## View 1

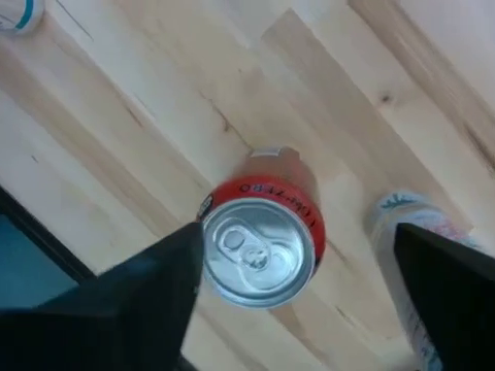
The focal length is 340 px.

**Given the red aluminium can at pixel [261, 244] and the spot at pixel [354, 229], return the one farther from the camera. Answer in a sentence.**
Depth comparison of the red aluminium can at pixel [261, 244] and the spot at pixel [354, 229]: the farther is the spot at pixel [354, 229].

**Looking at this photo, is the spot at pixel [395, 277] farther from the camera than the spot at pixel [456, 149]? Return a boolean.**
false

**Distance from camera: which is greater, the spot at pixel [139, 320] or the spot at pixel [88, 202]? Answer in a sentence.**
Between the spot at pixel [139, 320] and the spot at pixel [88, 202], the one lying at greater depth is the spot at pixel [88, 202].

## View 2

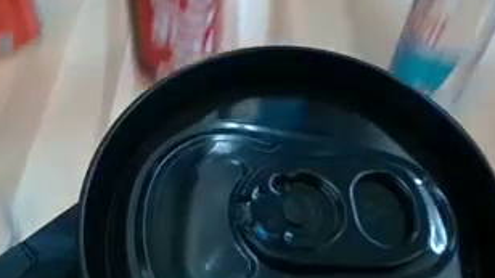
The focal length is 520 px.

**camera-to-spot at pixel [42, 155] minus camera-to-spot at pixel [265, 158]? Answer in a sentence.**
The range offset of the spot at pixel [42, 155] beyond the spot at pixel [265, 158] is 26.2 cm.

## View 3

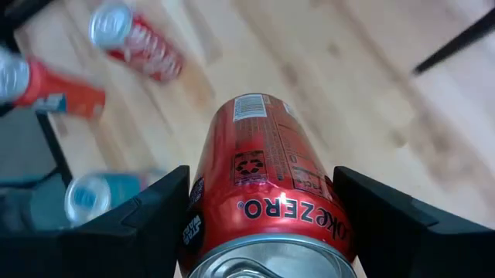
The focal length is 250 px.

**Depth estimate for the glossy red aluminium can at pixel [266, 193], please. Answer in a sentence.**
The camera is separated from the glossy red aluminium can at pixel [266, 193] by 7.4 cm.

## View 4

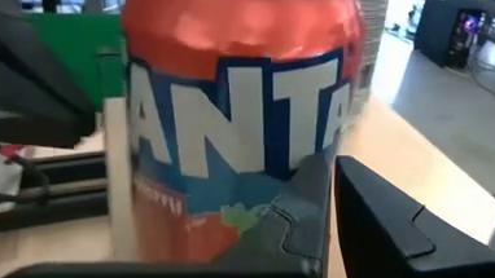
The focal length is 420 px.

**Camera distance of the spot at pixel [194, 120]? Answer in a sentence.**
In camera coordinates, the spot at pixel [194, 120] has a depth of 10.1 cm.

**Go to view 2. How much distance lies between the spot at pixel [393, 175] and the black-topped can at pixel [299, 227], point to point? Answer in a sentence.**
Going straight from the spot at pixel [393, 175] to the black-topped can at pixel [299, 227] covers 1.6 cm.

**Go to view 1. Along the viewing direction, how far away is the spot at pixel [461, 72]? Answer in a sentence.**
Measured from the camera, the spot at pixel [461, 72] is 22.0 cm away.

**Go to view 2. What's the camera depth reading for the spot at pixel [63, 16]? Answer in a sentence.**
The camera's distance to the spot at pixel [63, 16] comes out to 42.2 cm.

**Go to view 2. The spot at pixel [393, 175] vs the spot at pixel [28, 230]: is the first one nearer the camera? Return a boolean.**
true

